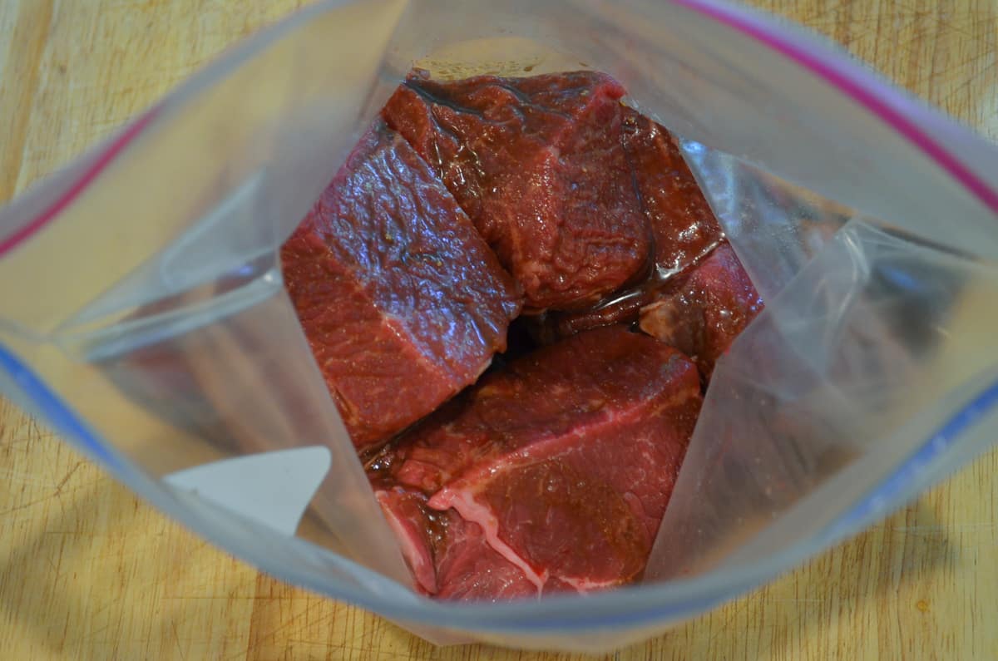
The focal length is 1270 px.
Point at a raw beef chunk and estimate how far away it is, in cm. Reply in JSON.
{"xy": [548, 467], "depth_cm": 33.2}
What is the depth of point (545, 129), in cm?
35.0
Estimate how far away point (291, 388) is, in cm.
29.4
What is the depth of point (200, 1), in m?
0.400
